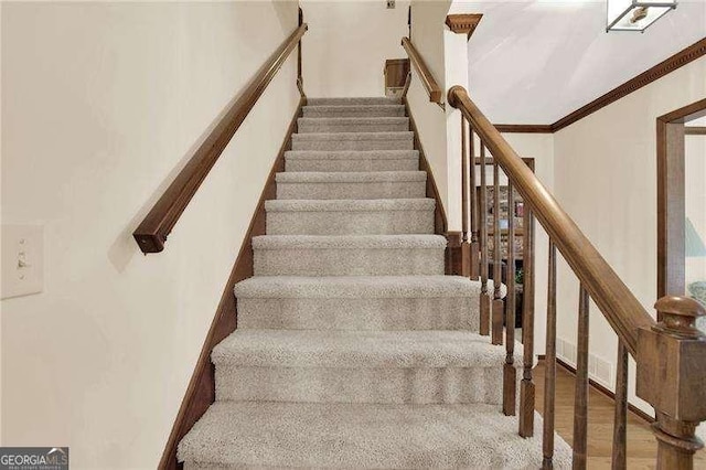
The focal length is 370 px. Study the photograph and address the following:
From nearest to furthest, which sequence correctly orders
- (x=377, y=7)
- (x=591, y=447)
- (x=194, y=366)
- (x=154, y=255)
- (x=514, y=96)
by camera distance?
(x=154, y=255)
(x=194, y=366)
(x=591, y=447)
(x=514, y=96)
(x=377, y=7)

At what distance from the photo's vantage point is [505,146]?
1.26 m

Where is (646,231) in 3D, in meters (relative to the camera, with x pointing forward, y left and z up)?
(2.96, -2.36, 0.03)

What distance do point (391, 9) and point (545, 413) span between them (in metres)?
4.94

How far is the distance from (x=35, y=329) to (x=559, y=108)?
4284mm

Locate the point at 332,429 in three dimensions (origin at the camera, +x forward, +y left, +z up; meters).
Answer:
(1.15, 0.06, -0.61)

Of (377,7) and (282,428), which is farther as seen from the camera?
(377,7)

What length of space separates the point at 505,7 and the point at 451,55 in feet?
1.55

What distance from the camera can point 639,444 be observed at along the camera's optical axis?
8.61 feet

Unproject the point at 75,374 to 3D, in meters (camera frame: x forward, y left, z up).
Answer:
(0.77, 0.58, -0.29)

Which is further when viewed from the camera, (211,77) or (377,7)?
(377,7)

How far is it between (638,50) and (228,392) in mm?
3292

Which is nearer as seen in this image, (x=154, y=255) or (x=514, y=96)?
(x=154, y=255)

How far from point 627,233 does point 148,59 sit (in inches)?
144

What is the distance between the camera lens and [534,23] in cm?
221

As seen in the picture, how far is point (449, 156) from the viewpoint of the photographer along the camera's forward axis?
190 cm

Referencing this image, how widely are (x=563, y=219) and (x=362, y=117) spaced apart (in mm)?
2624

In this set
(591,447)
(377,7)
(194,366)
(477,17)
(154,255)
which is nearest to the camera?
(154,255)

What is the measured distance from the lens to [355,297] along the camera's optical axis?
1.58 meters

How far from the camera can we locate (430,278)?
5.65 ft

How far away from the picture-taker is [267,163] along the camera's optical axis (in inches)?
87.0

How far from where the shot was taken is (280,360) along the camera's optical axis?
132 cm

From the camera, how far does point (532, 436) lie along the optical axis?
112 centimetres
